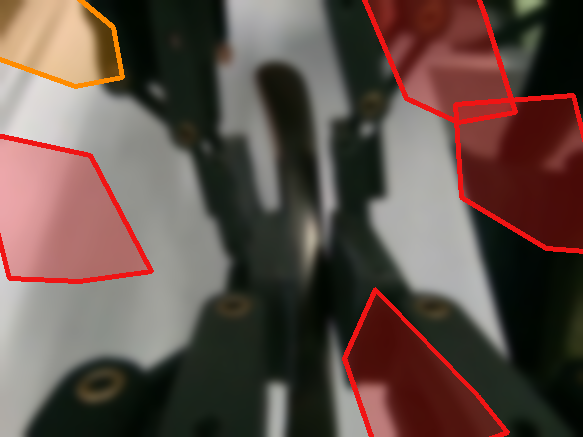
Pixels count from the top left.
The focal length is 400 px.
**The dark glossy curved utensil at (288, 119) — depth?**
102 mm

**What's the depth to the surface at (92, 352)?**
149 mm

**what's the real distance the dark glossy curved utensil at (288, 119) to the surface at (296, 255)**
35 mm

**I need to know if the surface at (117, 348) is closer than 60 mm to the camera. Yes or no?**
no

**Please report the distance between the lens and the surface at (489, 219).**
270 mm

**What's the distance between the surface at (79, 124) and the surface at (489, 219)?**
260 mm

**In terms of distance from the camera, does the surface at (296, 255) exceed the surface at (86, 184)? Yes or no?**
no

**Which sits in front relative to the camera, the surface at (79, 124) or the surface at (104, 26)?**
the surface at (104, 26)

